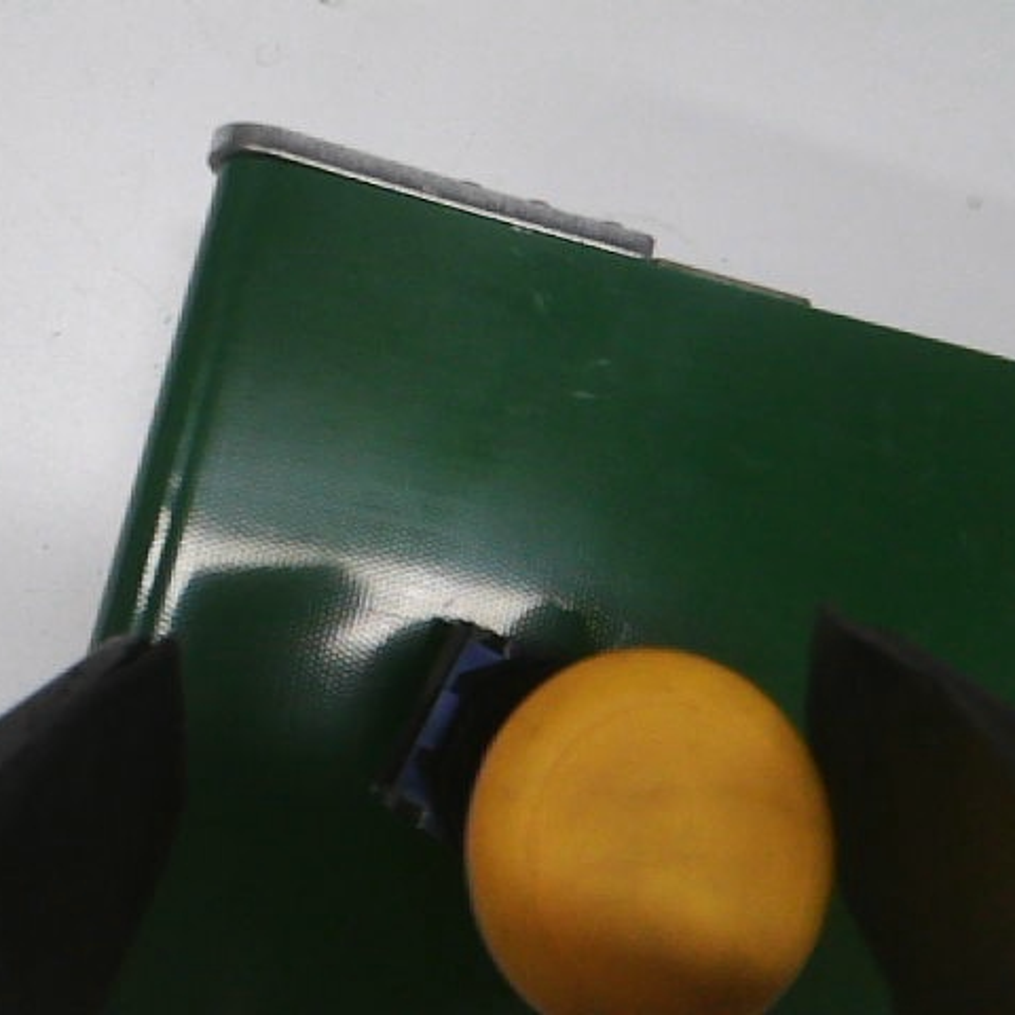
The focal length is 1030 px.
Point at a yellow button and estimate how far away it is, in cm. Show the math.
Position in the image: (650, 829)
Endpoints: (468, 832), (829, 832)
Size in the image = 829 − 468 = 361 px
Actual size ≈ 3.9 cm
Distance from the camera = focal length × actual size / size in the image = 1030 × 3.9 / 361 = 11.1 cm
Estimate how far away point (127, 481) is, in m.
0.23
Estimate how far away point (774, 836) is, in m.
0.11
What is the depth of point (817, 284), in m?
0.27
